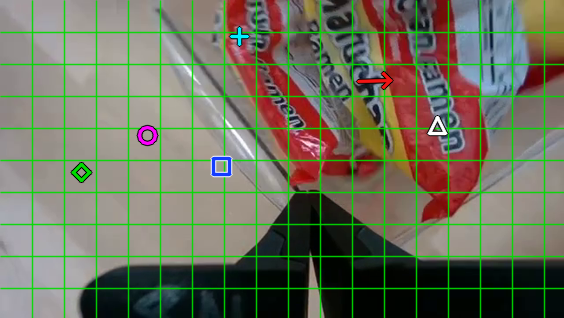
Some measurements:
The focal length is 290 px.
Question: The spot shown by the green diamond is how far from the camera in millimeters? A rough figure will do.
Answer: 230

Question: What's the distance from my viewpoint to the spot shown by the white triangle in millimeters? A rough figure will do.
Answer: 98

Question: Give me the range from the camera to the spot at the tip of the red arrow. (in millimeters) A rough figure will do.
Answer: 101

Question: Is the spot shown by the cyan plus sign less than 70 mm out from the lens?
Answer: No.

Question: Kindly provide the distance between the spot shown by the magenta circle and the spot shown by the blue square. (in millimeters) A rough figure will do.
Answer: 65

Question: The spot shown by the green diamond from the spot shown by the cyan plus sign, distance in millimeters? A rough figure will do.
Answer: 191

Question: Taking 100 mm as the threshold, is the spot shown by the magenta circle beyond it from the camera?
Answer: Yes.

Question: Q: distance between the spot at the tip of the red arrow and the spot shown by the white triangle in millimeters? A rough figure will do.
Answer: 23

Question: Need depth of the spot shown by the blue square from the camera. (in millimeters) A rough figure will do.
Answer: 215

